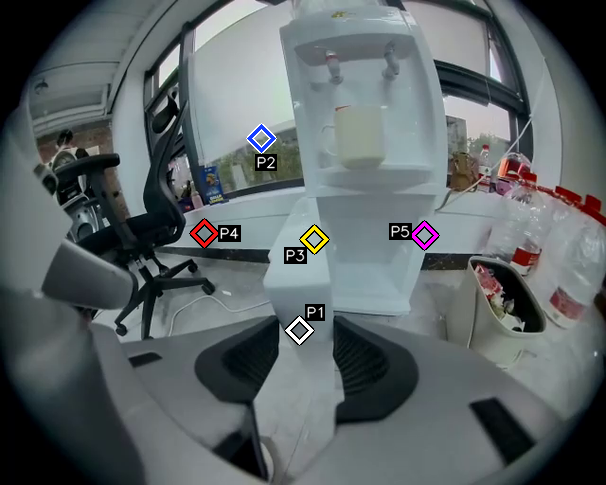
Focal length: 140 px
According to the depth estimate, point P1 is 9.6 centimetres from the camera.
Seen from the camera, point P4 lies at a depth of 91.0 centimetres.
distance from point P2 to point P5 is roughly 108.3 centimetres
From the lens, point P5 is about 29.6 centimetres away.
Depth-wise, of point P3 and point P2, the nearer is point P3.
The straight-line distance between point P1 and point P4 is 110.7 centimetres.
